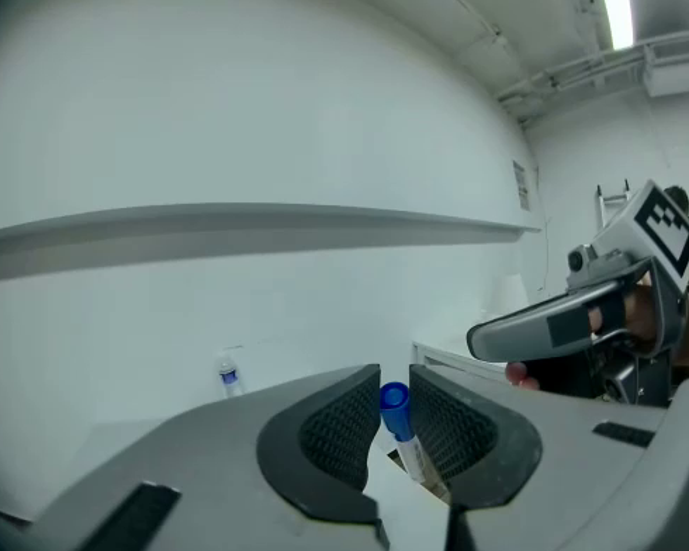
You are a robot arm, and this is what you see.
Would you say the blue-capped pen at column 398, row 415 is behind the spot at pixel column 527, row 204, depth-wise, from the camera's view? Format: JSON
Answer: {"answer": false}
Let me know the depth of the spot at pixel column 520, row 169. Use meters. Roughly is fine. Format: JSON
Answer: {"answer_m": 1.49}
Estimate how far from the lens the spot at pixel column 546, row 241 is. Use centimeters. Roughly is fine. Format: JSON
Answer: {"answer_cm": 179}
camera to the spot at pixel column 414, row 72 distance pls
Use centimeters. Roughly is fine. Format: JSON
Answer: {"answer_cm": 85}
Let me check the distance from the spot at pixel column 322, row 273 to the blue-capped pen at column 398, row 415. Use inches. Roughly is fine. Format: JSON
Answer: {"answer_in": 28}
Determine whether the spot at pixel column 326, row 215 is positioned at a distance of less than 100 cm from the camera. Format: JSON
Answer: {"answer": true}
